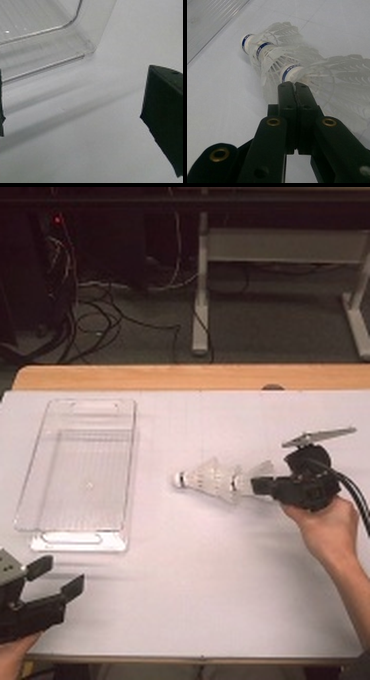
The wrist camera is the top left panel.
### Depth reading at point <127, 13> (millimeters)?
246

### Verify: point <45, 127> has smaller depth from the camera than point <80, 42>. (Y/N)
Y

### Estimate how far from the lens point <30, 109> is. Report lengths in millimeters.
156

